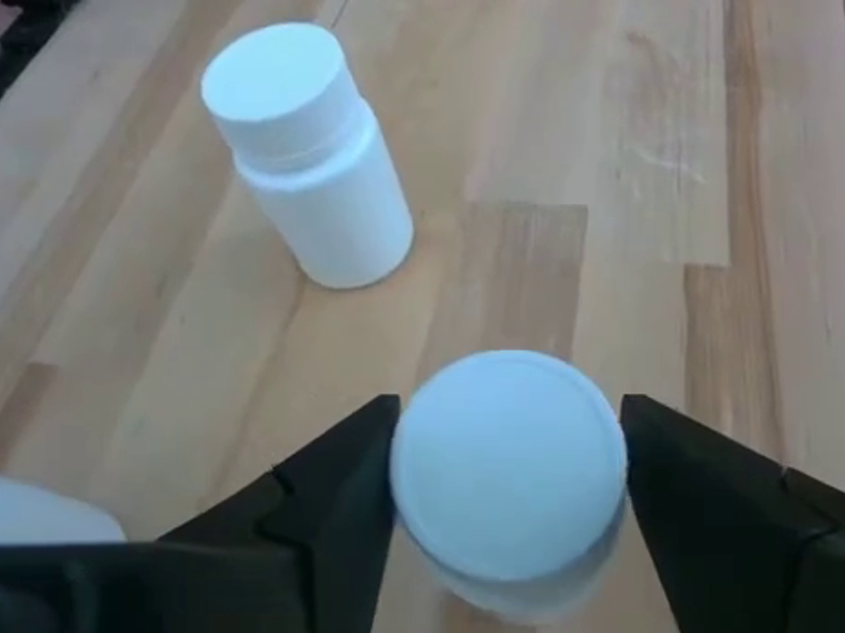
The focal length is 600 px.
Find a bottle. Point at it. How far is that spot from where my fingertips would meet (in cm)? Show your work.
Where the fingertips would meet: pixel (523, 426), depth ~ 10.9 cm
Bottle: pixel (508, 464), depth ~ 8.7 cm
Ahead = object depth - fingertip depth = 8.7 - 10.9 = -2.2 cm
Right of the fingertips ~ -0.4 cm
Down from the fingertips ~ 0.2 cm
Distance = sqrt(ahead**2 + right**2 + down**2) = sqrt((-2.2)**2 + (-0.4)**2 + 0.2**2) = 2.2 cm
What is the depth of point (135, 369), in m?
0.191
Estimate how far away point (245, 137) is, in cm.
14.0
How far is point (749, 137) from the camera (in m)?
0.202
